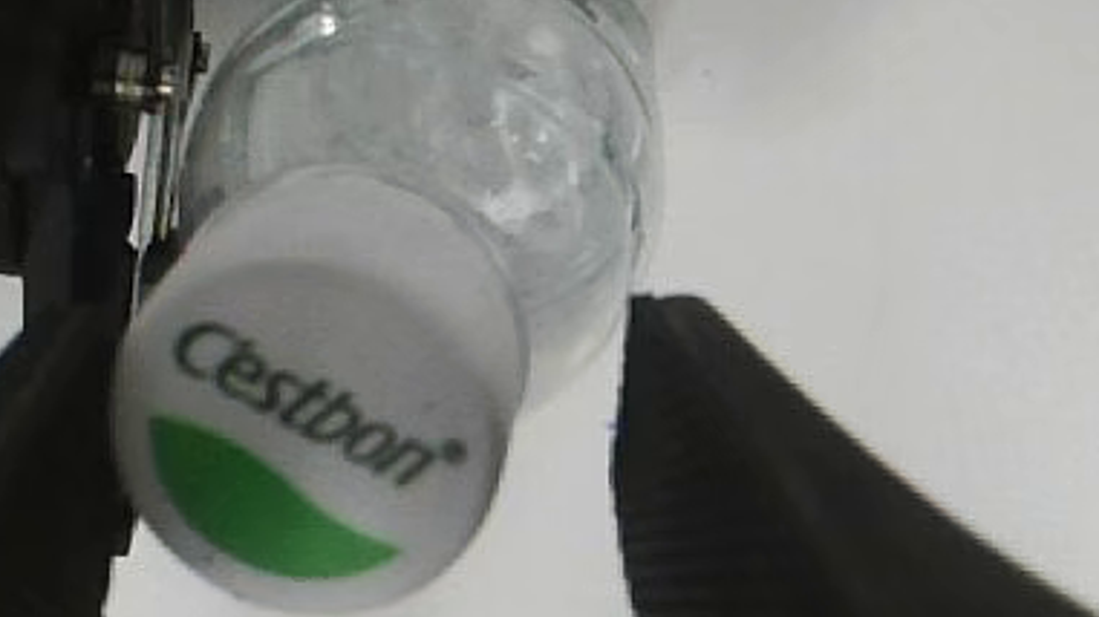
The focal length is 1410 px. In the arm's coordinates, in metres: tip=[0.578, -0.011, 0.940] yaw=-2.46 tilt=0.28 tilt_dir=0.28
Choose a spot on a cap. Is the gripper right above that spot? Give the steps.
Cap: at (321, 436)
Spot straight below the gripper: (368, 404)
Offset right in the image ~ 0.000 m
Offset up in the image ~ 0.004 m
Image right, in the arm's axes = (cos(yaw), sin(yaw)) = (cos(-2.46), sin(-2.46)) = (-0.777, -0.630)
Image up, in the arm's axes = (-sin(yaw), cos(yaw)) = (0.630, -0.777)
Move = offset right * image right + offset up * image up = 0.000 * (-0.777, -0.630) + 0.004 * (0.630, -0.777) = (0.003, -0.003) m
Target = tip + move = (0.578, -0.011) + (0.003, -0.003) = (0.581, -0.014) m
Length of the move = sqrt(0.003**2 + (-0.003)**2) = 0.004 m
Lined up (within 0.02 m)? 0.004 < 0.02, so yes
